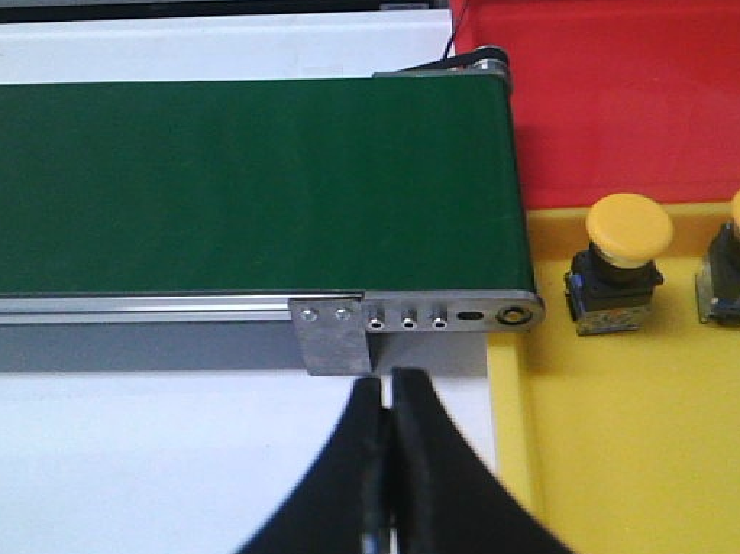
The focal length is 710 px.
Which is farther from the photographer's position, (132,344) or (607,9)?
(607,9)

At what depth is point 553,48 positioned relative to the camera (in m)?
0.517

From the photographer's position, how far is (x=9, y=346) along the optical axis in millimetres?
397

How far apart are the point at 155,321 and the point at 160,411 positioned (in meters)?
0.059

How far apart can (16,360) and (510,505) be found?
375mm

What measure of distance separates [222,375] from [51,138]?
0.158 metres

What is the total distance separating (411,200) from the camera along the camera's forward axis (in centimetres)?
34.5

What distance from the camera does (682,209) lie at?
0.383 meters

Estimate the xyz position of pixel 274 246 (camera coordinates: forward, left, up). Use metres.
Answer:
(0.334, 0.045, 0.014)

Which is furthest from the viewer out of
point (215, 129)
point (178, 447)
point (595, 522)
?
point (215, 129)

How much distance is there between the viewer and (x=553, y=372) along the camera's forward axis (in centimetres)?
36.4

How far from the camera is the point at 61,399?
37.6cm

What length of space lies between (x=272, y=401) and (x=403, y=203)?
121 mm

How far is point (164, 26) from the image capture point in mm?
563

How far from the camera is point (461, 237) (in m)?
0.331

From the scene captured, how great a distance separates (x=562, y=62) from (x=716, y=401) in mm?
268

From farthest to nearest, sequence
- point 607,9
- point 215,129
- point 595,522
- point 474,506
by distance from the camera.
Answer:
1. point 607,9
2. point 215,129
3. point 595,522
4. point 474,506

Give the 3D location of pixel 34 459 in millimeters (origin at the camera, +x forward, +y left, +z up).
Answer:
(358, 163, -88)

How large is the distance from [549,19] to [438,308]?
12.77 inches

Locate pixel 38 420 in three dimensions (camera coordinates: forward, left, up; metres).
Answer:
(0.370, 0.166, -0.072)

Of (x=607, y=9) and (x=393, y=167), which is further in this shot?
(x=607, y=9)

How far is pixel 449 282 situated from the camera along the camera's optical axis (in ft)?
1.036

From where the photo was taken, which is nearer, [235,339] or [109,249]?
[109,249]
